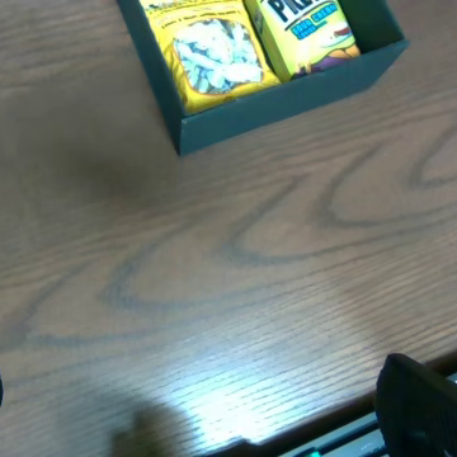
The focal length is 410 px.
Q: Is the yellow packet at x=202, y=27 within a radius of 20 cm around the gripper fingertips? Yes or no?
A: No
